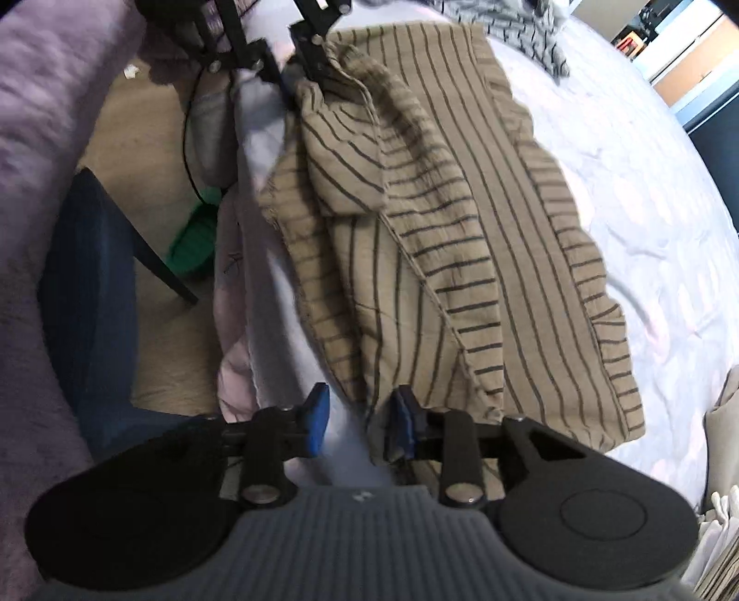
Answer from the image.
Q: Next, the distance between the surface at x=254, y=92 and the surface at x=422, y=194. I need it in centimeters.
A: Around 15.1 centimeters.
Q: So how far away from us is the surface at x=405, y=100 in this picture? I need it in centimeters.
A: Depth: 18.0 centimeters.
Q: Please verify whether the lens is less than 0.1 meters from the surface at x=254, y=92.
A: no
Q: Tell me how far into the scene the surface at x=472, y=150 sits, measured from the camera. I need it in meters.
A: 0.198 meters or so.
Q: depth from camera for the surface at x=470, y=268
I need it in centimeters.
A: Approximately 16.1 centimeters.
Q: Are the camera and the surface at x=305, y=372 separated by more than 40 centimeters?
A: no
